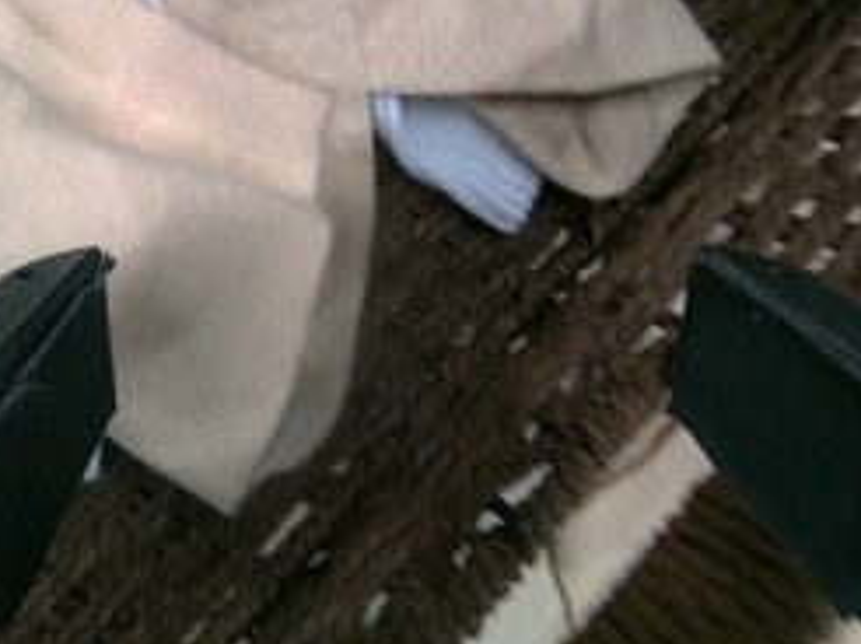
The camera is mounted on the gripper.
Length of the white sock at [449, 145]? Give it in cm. 4.6
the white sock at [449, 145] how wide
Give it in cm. 1.9
